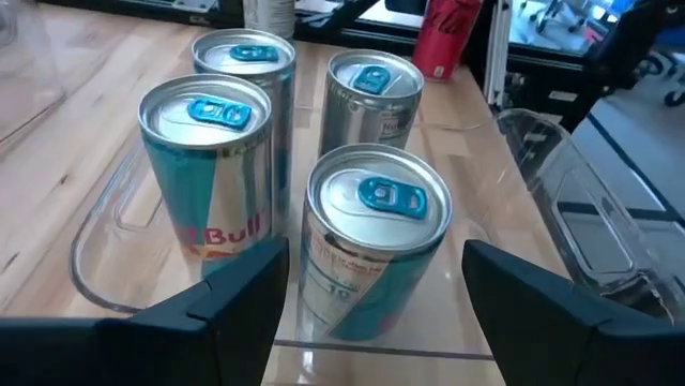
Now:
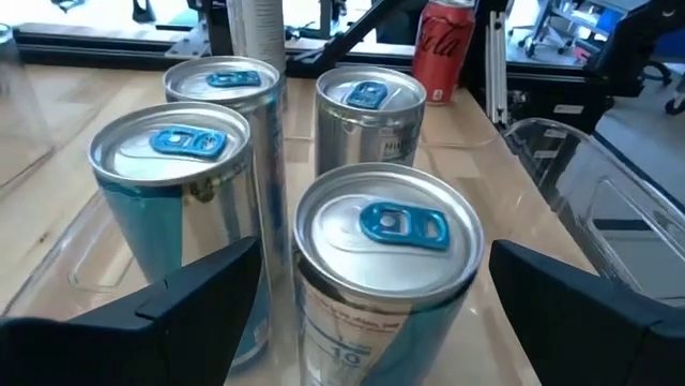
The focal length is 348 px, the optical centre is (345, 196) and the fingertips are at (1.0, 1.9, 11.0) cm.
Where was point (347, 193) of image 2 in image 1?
[350, 167]
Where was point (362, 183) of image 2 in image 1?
[363, 160]
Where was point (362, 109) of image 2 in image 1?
[366, 94]
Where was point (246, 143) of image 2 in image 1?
[268, 117]
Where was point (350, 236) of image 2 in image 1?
[350, 202]
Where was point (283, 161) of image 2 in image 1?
[292, 129]
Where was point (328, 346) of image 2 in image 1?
[325, 284]
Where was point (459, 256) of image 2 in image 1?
[432, 223]
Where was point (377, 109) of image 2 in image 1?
[379, 95]
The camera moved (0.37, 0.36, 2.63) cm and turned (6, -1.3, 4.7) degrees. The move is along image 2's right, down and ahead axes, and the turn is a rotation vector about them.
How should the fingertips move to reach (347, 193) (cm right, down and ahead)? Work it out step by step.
In image 1: (350, 167)
Lens distortion: small
Without the rotation = (350, 167) rotated by (-6, 1.3, -4.7) degrees = (357, 203)
Shift in x = 357 − 347 = 10 px
Pixels from centre = 357 − 345 = 12 px
Depth = (focal length × move right − pixels from centre × move ahead) ÷ shift = (348 × 0.37 − 12 × 2.63) ÷ 10 = (128.76 − 31.56) ÷ 10 = 97.2 ÷ 10 = 9.7 cm
Right of the camera = (x − centre x) × depth ÷ focal length = (347 − 345) × 9.7 ÷ 348 = 0.1 cm
Down from the camera = (y − centre y) × depth ÷ focal length = (193 − 196) × 9.7 ÷ 348 = -0.1 cm
From the fingertips = (right, down, depth) − fingertips = (0.1, -0.1, 9.7) − (1.0, 1.9, 11.0) = (-0.9, -2.0, -1.3) cm
Would closing now pinch that exact spot? no
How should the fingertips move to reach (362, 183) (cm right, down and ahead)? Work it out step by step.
In image 1: (363, 160)
Lens distortion: small
Without the rotation = (363, 160) rotated by (-6, 1.3, -4.7) degrees = (369, 195)
Shift in y = 195 − 183 = 12 px
Pixels from centre = 195 − 196 = -1 px
Depth = (focal length × move down − pixels from centre × move ahead) ÷ shift = (348 × 0.36 − (-1) × 2.63) ÷ 12 = (125.28 − (-2.63)) ÷ 12 = 127.91 ÷ 12 = 10.7 cm
Right of the camera = (x − centre x) × depth ÷ focal length = (362 − 345) × 10.7 ÷ 348 = 0.5 cm
Down from the camera = (y − centre y) × depth ÷ focal length = (183 − 196) × 10.7 ÷ 348 = -0.4 cm
From the fingertips = (right, down, depth) − fingertips = (0.5, -0.4, 10.7) − (1.0, 1.9, 11.0) = (-0.5, -2.3, -0.3) cm
Would closing now pinch that exact spot? no
